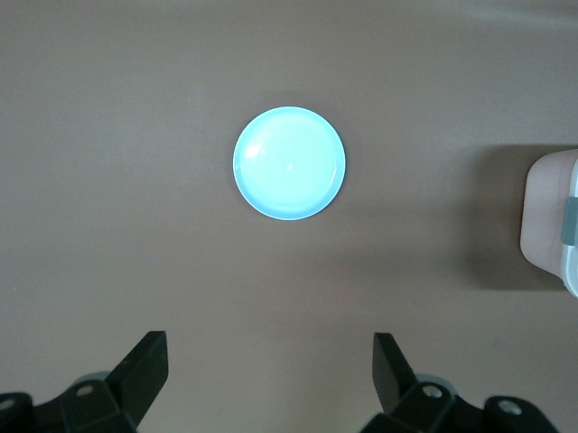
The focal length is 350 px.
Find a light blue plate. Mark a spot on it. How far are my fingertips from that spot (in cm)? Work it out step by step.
Where the fingertips would meet: pixel (269, 352), depth ~ 16.4 cm
Light blue plate: pixel (289, 162), depth ~ 59.0 cm
Forward = object depth - fingertip depth = 59.0 - 16.4 = 42.6 cm
Right of the fingertips ~ 0.6 cm
Down from the fingertips ~ -15.9 cm
Total distance = sqrt(forward**2 + right**2 + down**2) = sqrt(42.6**2 + 0.6**2 + (-15.9)**2) = 45.5 cm
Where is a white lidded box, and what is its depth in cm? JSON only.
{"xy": [551, 221], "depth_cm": 51.8}
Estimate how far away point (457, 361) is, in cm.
64.4
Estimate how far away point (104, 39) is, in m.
0.57
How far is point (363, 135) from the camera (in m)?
0.59
